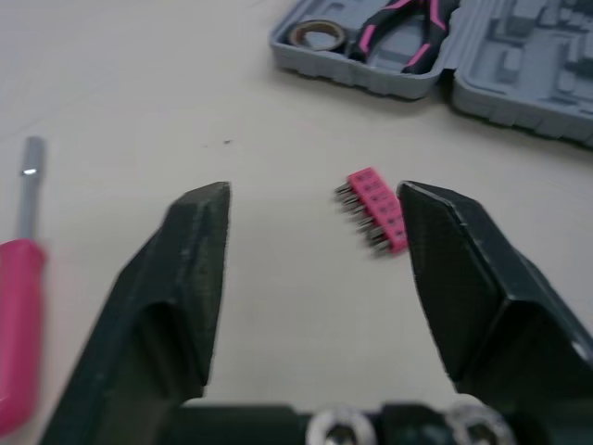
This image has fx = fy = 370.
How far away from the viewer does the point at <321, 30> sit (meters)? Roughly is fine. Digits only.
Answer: 0.26
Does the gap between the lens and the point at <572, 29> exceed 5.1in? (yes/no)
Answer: yes
